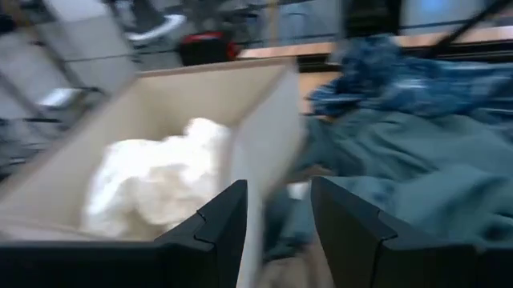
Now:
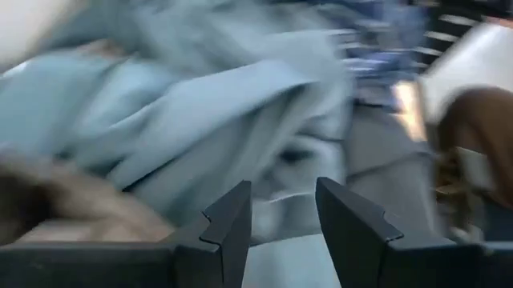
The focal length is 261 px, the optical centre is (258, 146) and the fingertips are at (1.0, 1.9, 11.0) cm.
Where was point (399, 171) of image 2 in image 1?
out of view
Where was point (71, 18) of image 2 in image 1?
[302, 152]
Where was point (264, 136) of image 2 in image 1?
[468, 217]
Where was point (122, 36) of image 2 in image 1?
[328, 161]
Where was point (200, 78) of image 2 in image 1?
[409, 180]
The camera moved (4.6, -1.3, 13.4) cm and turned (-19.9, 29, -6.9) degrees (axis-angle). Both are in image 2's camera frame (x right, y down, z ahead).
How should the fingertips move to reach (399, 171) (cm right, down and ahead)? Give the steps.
In image 1: out of view, so can't triangulate
Depth ≈ 23.4 cm
Right of the camera ≈ 12.8 cm
Down from the camera ≈ 2.3 cm
Offset = (right, down, depth) - fingertips = (12.8, 2.3, 23.4) - (1.0, 1.9, 11.0) = (11.8, 0.4, 12.4) cm
Is that point where the fingertips would close? no
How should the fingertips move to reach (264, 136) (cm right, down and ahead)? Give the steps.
In image 1: (468, 217)
Lens distortion: small, but the point shifts too little to triangulate reliably
Depth ≈ 18.2 cm
Right of the camera = (x - centre x) × depth / focal length = (264 - 258) × 18.2 / 261 = 0.4 cm
Down from the camera = (y - centre y) × depth / focal length = (136 - 146) × 18.2 / 261 = -0.7 cm
Offset = (right, down, depth) - fingertips = (0.4, -0.7, 18.2) - (1.0, 1.9, 11.0) = (-0.6, -2.6, 7.2) cm
Is that point where the fingertips would close? no
